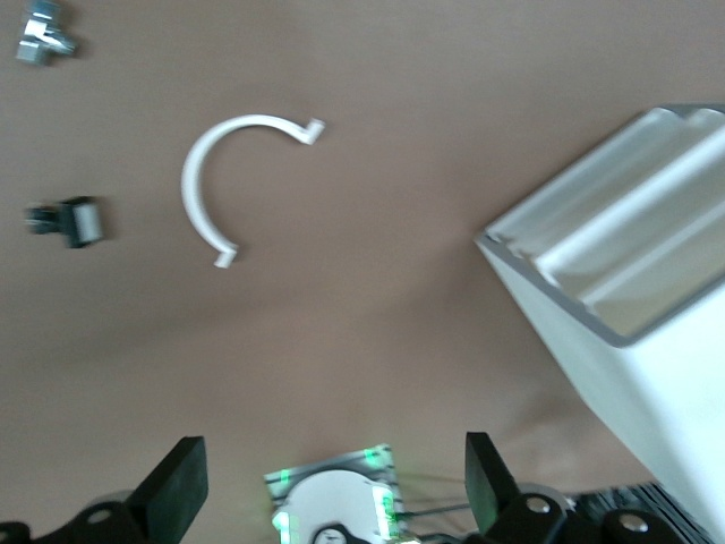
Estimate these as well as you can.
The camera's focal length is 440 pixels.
Operator: How far is the cabinet near <634, 341> from where the picture was taken (centimeters)?
Robot: 30.0
Operator: I need to know which of the surface at <298, 274> and the surface at <465, 523> is farther from the camera.
Robot: surface at <465, 523>
Operator: Which one is farther, camera-wise: the surface at <672, 209> or the surface at <239, 407>?
Robot: surface at <239, 407>
Operator: Would you say the surface at <501, 390> is behind the surface at <604, 218>, depth-wise, from the camera's view? Yes or no?
Robot: yes
Operator: How far off is the surface at <56, 444> from whoever took this picture (centimeters)?
Robot: 57.7
Operator: Estimate how far the cabinet near <634, 341> lies from the surface at <465, 523> in the physical scene. In centimeters, please.
Robot: 60.2
